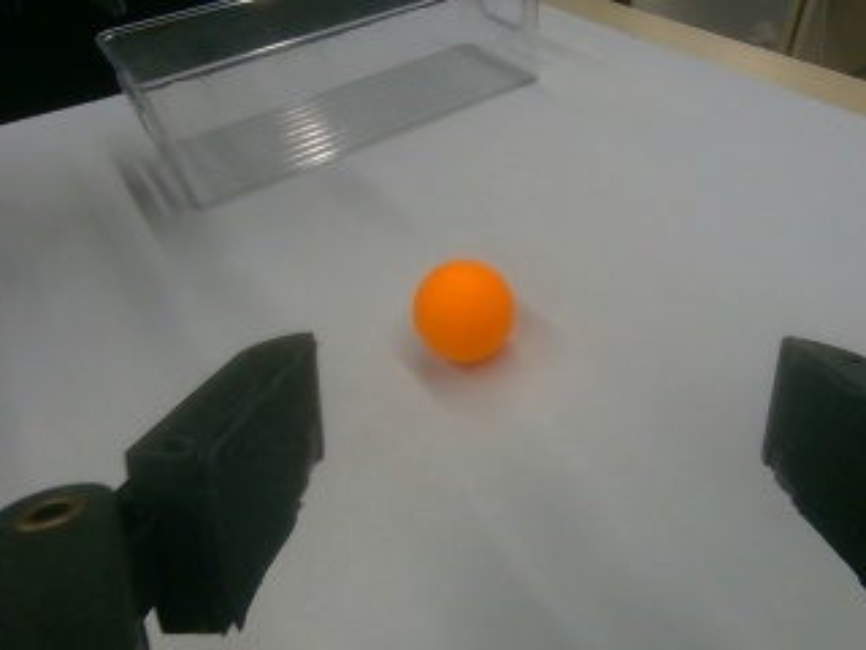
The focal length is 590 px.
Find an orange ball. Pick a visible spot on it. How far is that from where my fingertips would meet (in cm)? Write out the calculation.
Where the fingertips would meet: at (535, 359), depth ≈ 11.2 cm
Orange ball: at (464, 299), depth ≈ 22.0 cm
Ahead = object depth - fingertip depth = 22.0 - 11.2 = 10.8 cm
Right of the fingertips ≈ -1.8 cm
Down from the fingertips ≈ -1.6 cm
Straight-line distance = √(ahead² + right² + down²) = √(10.8² + (-1.8)² + (-1.6)²) = 11.1 cm
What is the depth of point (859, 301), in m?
0.257
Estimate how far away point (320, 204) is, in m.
0.333
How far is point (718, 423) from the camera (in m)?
0.218
